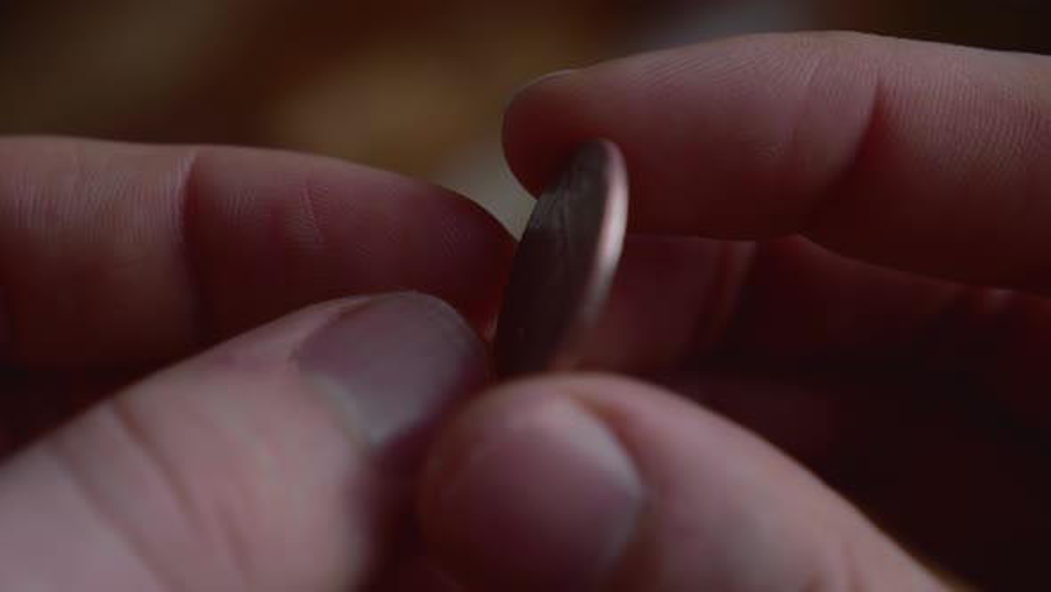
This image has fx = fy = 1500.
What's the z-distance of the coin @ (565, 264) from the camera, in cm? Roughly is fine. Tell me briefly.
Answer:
It's roughly 13 centimetres from the lens.
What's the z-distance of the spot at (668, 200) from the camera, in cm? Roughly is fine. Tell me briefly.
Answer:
It's roughly 16 centimetres from the lens.
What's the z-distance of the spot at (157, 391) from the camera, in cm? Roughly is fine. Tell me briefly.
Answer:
It's roughly 13 centimetres from the lens.
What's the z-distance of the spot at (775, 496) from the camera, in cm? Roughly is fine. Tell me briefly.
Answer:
It's roughly 13 centimetres from the lens.
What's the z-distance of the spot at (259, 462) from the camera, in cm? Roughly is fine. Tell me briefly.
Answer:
It's roughly 13 centimetres from the lens.
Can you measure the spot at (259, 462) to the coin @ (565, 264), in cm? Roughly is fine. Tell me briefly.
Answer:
About 3 centimetres, straight-line.
